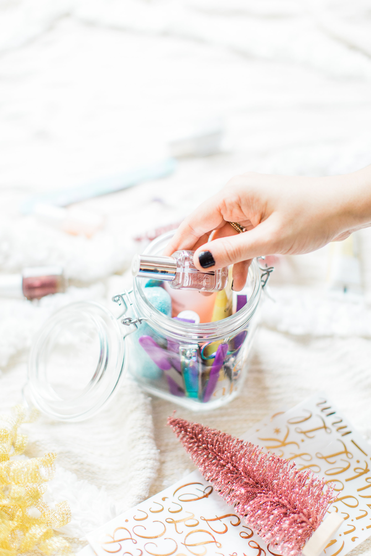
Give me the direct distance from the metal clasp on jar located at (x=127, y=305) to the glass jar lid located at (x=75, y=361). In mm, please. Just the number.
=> 90
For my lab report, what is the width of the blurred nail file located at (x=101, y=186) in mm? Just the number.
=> 19
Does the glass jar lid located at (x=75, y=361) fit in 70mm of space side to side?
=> no
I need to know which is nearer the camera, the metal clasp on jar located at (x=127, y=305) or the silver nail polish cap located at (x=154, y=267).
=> silver nail polish cap
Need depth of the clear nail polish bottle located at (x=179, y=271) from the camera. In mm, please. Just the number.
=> 384
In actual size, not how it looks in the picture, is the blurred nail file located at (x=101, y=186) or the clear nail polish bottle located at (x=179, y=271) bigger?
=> blurred nail file
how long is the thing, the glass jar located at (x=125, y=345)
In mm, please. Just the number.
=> 190
